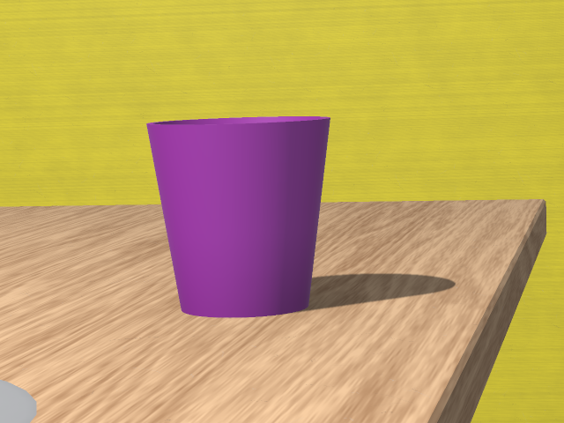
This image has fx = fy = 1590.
Quick one: pixel [422, 158] nearer the lens than the cup at pixel [241, 210]? Format: JSON -> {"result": false}
What's the range from the camera to pixel [294, 299]? In cm, please. Format: JSON -> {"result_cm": 73.4}
which of pixel [205, 196] and pixel [100, 47] does the camera see from farther away
Format: JSON -> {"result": "pixel [100, 47]"}
Distance from the cup at pixel [241, 210] to pixel [294, 299]? In cm, please. Format: JSON -> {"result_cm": 5.2}
Checking: how far is pixel [290, 217] from my camera right now? In cm, please. Format: JSON -> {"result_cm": 72.1}
Does pixel [328, 205] lie farther from the camera than pixel [437, 334]? Format: JSON -> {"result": true}
Say how far pixel [437, 334] is from pixel [100, 47]. In cm, please. Format: JSON -> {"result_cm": 269.0}
